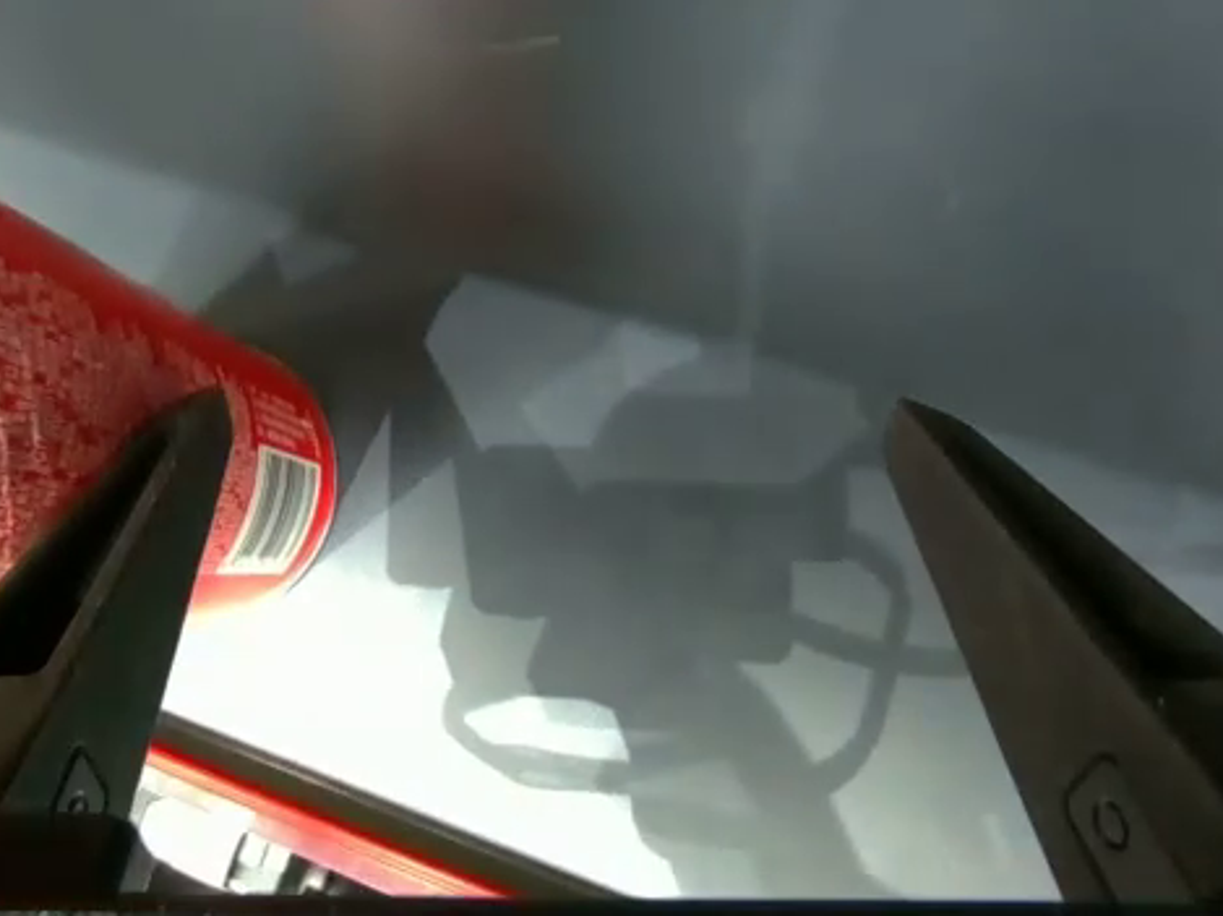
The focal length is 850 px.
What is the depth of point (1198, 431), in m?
0.19
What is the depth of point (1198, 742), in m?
0.07
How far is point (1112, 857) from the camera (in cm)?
7.7
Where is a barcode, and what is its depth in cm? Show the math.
Location: (288, 476)
Opposite edges: (257, 572), (294, 458)
Span in pixels = √((294 − 257)² + (572 − 458)²) = 120 px
Actual span ≈ 2.5 cm
Depth = focal length × actual span / span in pixels = 850 × 2.5 / 120 = 17.7 cm
